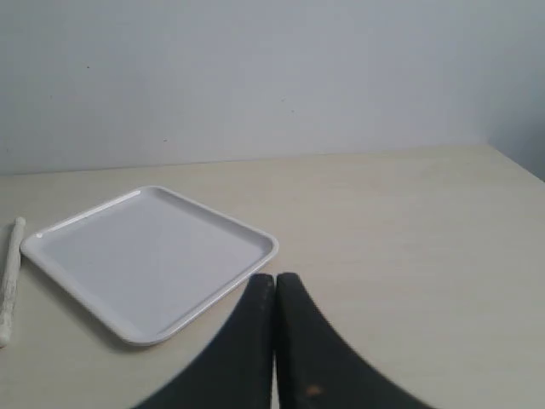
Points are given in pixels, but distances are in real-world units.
Report the point-to-point distance between the spot at pixel (235, 37) and the spot at pixel (186, 101). Say it as you would aloud.
Answer:
Twelve centimetres
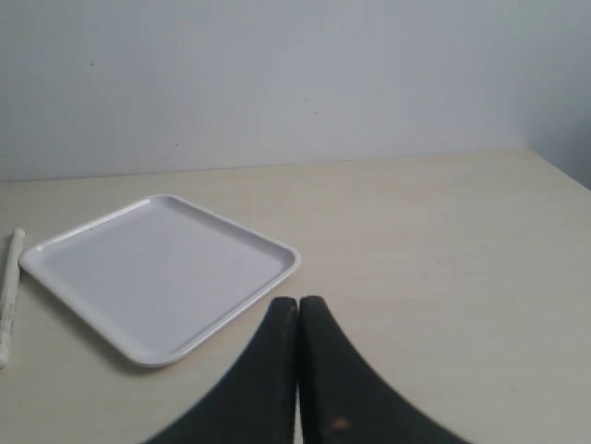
Report the point-to-point distance between the spot at pixel (397, 303) and the spot at pixel (512, 203). Say it as you would aloud.
Answer:
Twenty-five centimetres
